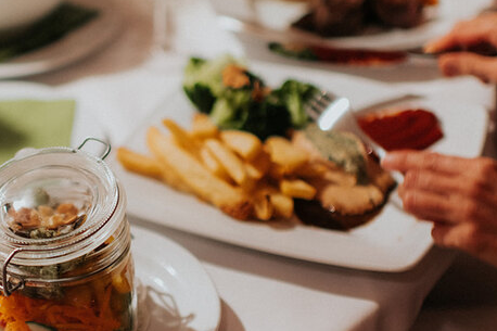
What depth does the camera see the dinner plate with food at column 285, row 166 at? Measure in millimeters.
864mm or so.

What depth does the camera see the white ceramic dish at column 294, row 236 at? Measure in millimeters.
841mm or so.

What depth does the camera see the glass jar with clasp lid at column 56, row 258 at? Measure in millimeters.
708mm or so.

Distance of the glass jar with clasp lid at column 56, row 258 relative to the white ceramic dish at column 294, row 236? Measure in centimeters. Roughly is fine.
About 20cm apart.

